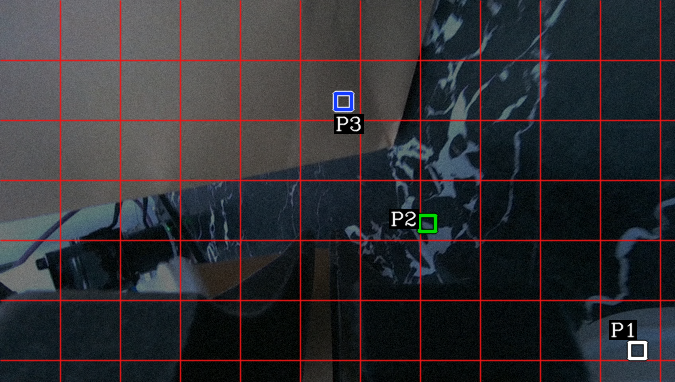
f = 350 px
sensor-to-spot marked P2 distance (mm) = 149
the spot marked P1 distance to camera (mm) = 92
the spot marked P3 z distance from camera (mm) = 140
